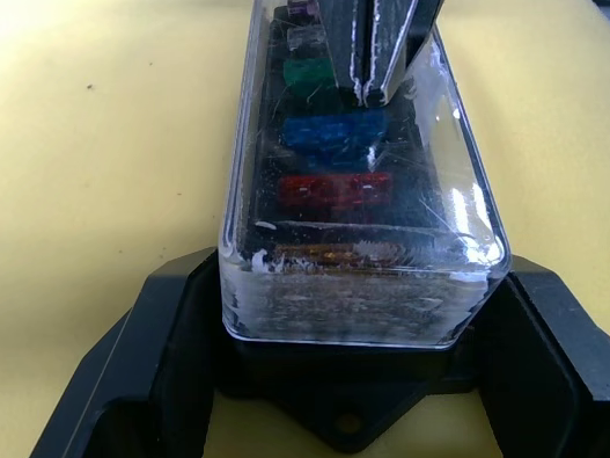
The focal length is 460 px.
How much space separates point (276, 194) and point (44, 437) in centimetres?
4.3

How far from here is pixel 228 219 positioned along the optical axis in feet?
0.219

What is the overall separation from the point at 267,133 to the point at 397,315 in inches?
1.43

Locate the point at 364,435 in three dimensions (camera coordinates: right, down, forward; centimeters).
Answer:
(1.0, 3.6, 7.9)

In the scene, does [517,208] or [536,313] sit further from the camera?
[517,208]

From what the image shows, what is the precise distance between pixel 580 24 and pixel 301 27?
0.461 ft

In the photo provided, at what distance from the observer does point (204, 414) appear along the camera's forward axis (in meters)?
0.075

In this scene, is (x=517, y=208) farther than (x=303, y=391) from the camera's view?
Yes

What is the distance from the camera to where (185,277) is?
7.4 cm

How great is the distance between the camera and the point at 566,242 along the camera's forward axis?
0.107 metres

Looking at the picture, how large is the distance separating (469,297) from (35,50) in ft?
0.571

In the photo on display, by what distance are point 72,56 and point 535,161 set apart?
157mm

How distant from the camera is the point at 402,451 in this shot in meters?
0.084

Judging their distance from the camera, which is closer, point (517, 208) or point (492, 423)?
point (492, 423)

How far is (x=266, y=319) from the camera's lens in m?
0.068

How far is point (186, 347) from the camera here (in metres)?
0.066

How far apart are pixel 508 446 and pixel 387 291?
32 millimetres

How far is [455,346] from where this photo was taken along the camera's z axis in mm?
75

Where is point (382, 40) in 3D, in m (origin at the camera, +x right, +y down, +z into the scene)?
(0.012, -0.030, 0.073)

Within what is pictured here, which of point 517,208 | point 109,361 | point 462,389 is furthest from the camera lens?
point 517,208

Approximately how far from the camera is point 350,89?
3.00 inches

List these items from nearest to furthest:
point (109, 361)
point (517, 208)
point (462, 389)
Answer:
point (109, 361) < point (462, 389) < point (517, 208)

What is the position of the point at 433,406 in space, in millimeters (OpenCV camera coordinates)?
(23, 32, 83)
